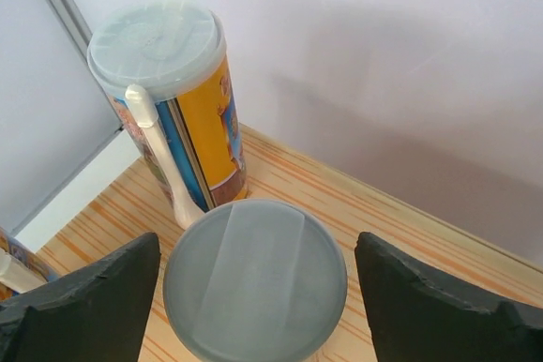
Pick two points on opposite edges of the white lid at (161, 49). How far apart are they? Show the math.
Real size ≈ 6.3 cm
Opposite edges: (90, 67), (221, 35)
Size in the image = sqrt((221 - 90)^2 + (67 - 35)^2) = 135 px
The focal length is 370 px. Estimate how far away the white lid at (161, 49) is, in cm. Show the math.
Distance from the camera = focal length * real size / size in the image = 370 * 6.3 / 135 = 17.3 cm
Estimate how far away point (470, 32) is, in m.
0.313
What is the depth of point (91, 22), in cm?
63.4
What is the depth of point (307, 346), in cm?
11.1
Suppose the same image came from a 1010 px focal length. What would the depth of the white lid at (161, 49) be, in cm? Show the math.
Distance from the camera = focal length * real size / size in the image = 1010 * 6.3 / 135 = 47.1 cm
